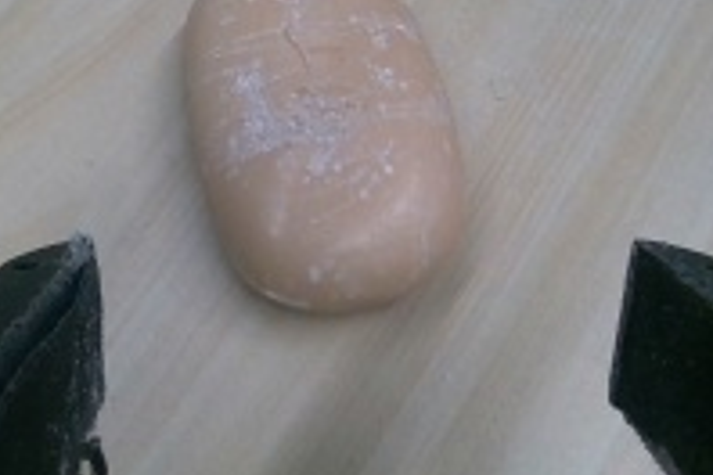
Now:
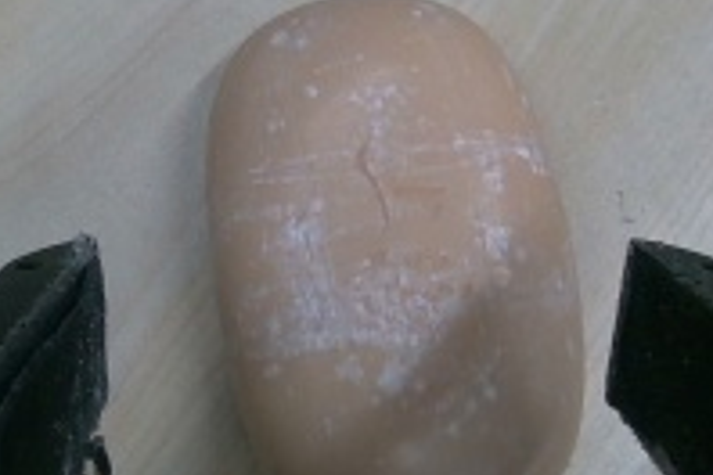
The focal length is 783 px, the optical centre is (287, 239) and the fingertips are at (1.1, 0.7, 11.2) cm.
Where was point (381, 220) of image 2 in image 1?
[303, 68]
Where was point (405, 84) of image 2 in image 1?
out of view
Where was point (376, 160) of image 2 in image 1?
[297, 33]
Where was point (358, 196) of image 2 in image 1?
[286, 55]
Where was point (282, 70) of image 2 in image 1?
out of view
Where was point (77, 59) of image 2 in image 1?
[84, 27]
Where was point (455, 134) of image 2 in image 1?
[350, 15]
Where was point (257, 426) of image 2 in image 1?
[224, 216]
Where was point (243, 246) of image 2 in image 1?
[207, 98]
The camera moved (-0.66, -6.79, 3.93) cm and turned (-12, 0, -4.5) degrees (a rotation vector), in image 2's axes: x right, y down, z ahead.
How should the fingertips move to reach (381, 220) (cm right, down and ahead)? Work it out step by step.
In image 1: (303, 68)
Lens distortion: small
With the camera's turn undone = (303, 68) rotated by (12, 0, 4.5) degrees = (325, -113)
Disparity in y = -113 - 220 = -333 px
Pixels from centre = -113 - 239 = -352 px
Depth = (focal length × move down - pixels from centre × move ahead) / disparity = (783 × (-6.79) - (-352) × 3.93) / (-333) = (-5316.57 - (-1383.36)) / (-333) = -3933.21 / (-333) = 11.8 cm
Right of the camera = (x - centre x) × depth / focal length = (381 - 287) × 11.8 / 783 = 1.4 cm
Down from the camera = (y - centre y) × depth / focal length = (220 - 239) × 11.8 / 783 = -0.3 cm
From the fingertips = (right, down, depth) - fingertips = (1.4, -0.3, 11.8) - (1.1, 0.7, 11.2) = (0.3, -1.0, 0.6) cm
Between the fingers? maybe
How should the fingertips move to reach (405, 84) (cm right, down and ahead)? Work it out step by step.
In image 1: out of view, so can't triangulate
Depth ≈ 12.3 cm
Right of the camera = (x - centre x) × depth / focal length = (405 - 287) × 12.3 / 783 = 1.9 cm
Down from the camera = (y - centre y) × depth / focal length = (84 - 239) × 12.3 / 783 = -2.4 cm
From the fingertips = (right, down, depth) - fingertips = (1.9, -2.4, 12.3) - (1.1, 0.7, 11.2) = (0.8, -3.1, 1.1) cm
Between the fingers? no
